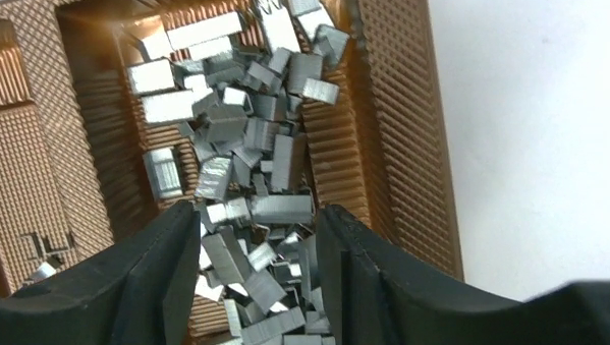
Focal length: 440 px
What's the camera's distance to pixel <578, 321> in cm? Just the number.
3.8
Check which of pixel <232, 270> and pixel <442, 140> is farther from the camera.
pixel <232, 270>
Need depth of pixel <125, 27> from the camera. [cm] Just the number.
17.4
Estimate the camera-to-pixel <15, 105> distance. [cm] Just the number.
18.3
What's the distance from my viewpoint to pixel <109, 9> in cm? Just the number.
15.3
